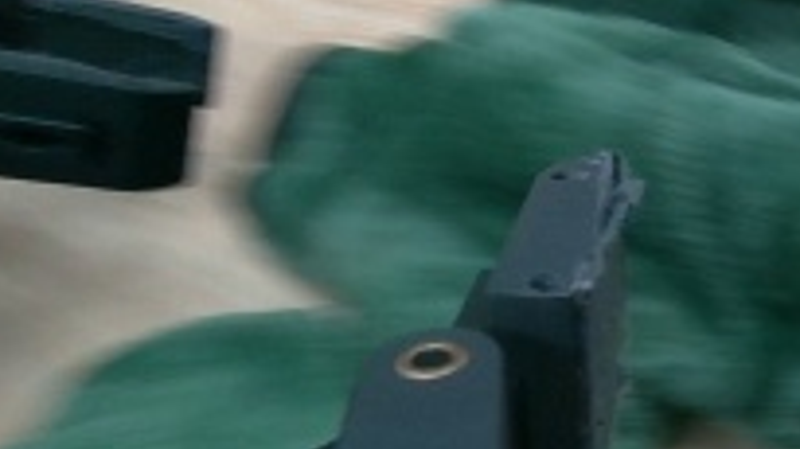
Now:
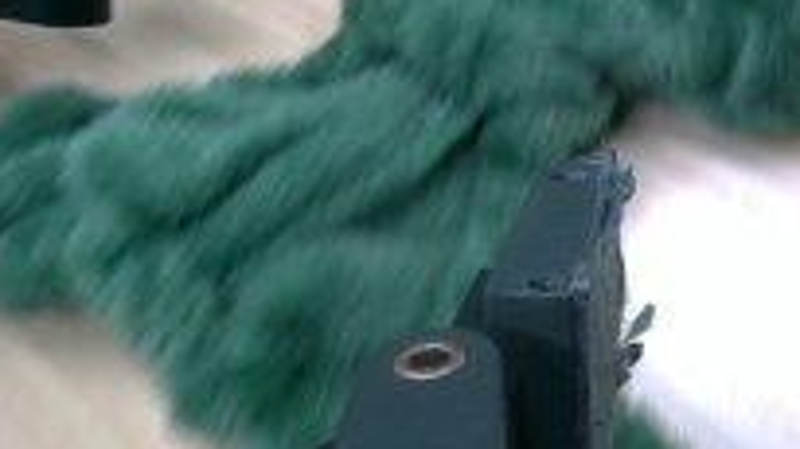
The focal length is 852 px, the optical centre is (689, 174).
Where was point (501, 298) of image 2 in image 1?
on the gripper
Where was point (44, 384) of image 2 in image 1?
out of view
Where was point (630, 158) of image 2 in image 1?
out of view
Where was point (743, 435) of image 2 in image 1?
out of view
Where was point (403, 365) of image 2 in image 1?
on the gripper
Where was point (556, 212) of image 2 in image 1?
on the gripper
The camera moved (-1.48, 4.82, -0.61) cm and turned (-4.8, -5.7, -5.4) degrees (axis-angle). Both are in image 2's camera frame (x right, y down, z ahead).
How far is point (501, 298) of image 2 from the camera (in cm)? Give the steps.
In image 1: it moves with the camera, so can't triangulate
Depth by eye ≈ 7.2 cm
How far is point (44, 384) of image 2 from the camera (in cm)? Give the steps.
In image 1: out of view, so can't triangulate
Depth by eye ≈ 18.6 cm
